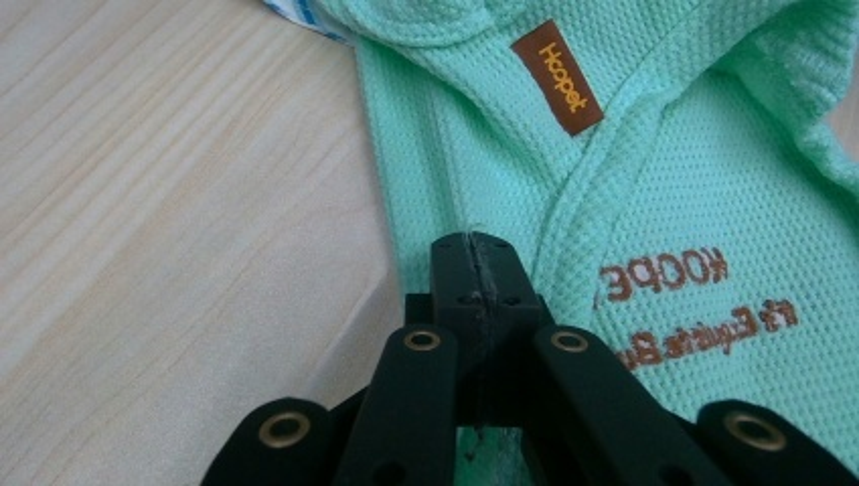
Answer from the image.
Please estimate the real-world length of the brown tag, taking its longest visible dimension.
roughly 1.2 inches

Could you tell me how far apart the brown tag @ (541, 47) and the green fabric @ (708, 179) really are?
roughly 2.3 inches

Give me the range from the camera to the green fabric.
roughly 4.6 inches

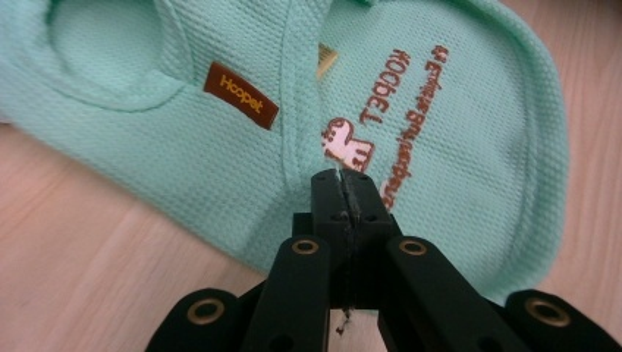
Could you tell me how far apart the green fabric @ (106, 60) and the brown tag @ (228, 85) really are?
roughly 2.7 inches

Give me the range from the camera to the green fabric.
roughly 5.1 inches

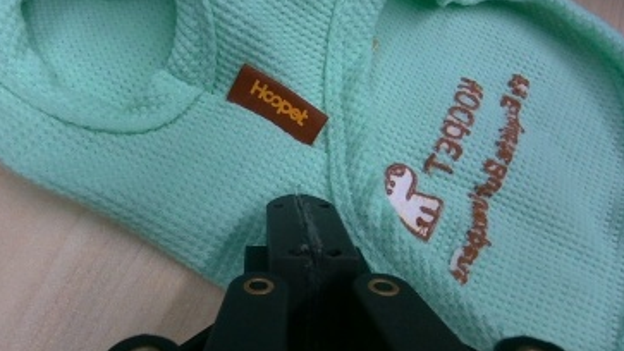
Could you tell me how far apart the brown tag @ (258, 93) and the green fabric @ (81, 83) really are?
roughly 1.8 inches

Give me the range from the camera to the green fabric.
roughly 3.8 inches

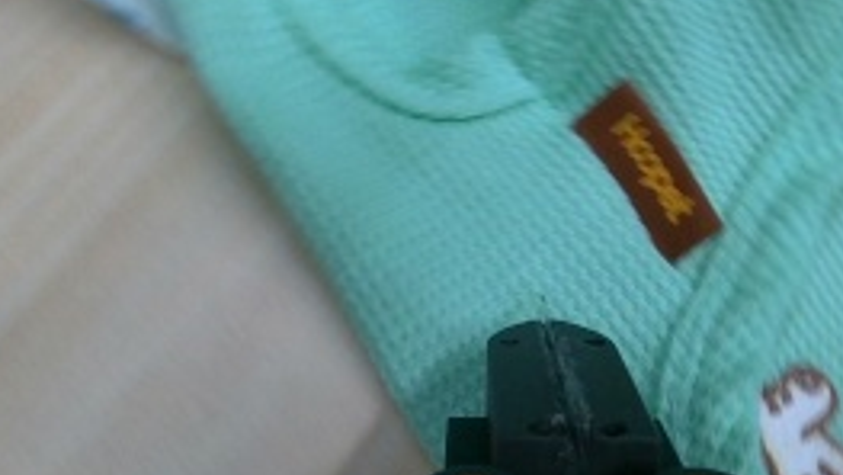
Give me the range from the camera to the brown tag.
roughly 5.1 inches

